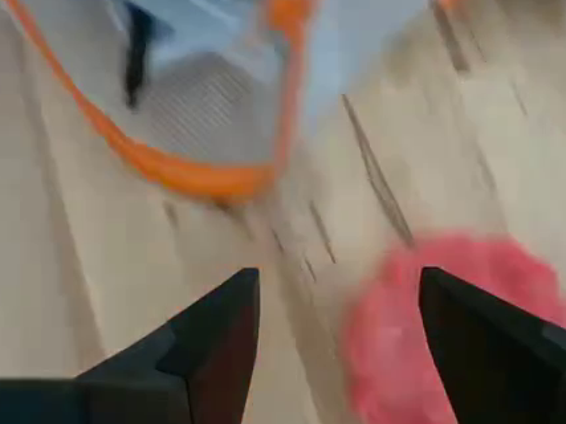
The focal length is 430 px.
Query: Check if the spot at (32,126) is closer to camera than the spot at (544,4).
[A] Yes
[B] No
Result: A
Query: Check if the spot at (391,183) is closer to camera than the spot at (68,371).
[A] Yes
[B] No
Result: B
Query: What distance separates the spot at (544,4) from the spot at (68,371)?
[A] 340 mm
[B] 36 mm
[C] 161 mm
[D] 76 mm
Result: A
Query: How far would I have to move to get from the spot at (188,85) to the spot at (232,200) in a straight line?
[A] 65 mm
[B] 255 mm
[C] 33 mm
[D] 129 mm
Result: A
